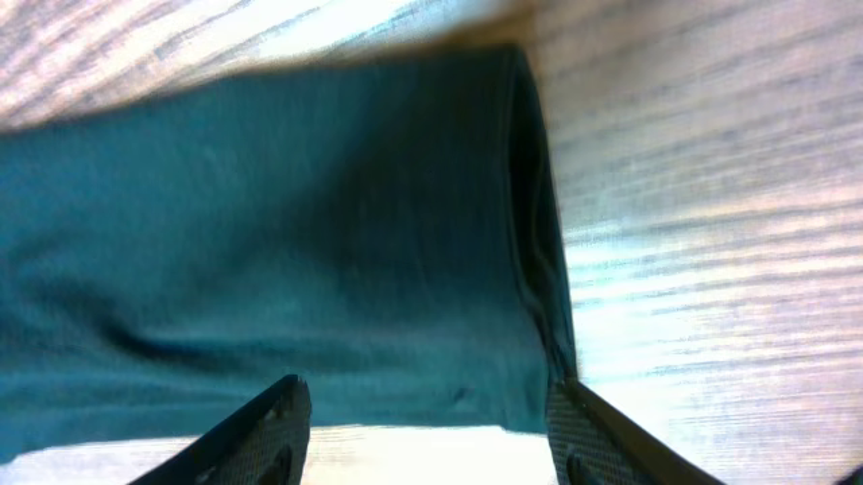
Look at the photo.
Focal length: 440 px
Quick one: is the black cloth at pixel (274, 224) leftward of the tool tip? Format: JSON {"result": true}
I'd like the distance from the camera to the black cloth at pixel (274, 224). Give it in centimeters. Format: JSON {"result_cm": 15.2}
